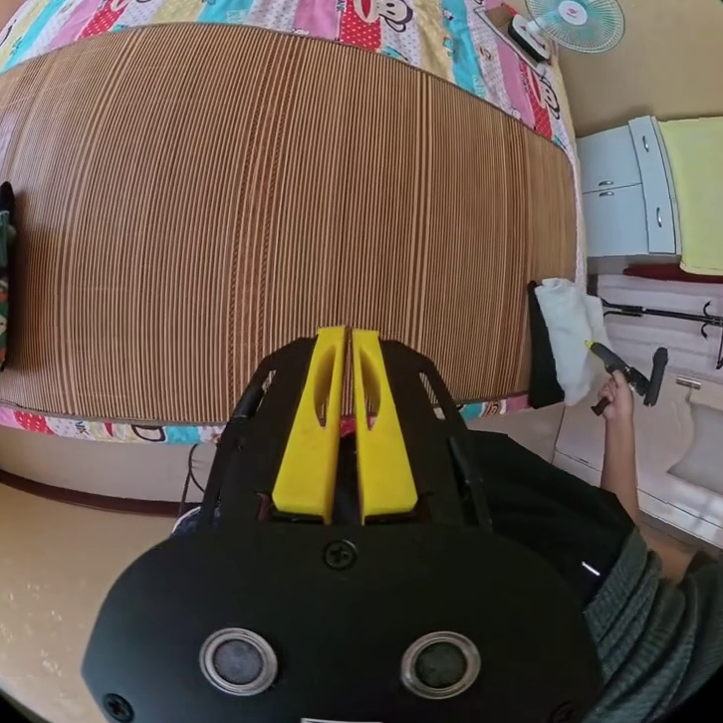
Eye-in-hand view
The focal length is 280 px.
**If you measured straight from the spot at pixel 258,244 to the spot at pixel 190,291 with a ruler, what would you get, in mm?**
Best guess: 146 mm.

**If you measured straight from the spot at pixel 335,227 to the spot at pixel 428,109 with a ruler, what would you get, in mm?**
Best guess: 411 mm.

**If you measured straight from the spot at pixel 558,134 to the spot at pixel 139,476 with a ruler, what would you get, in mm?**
Best guess: 2225 mm.

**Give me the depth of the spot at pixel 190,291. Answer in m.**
Estimated at 0.421 m.

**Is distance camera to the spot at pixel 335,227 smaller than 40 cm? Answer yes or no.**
No

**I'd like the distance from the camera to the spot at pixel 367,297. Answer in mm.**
The depth is 544 mm.

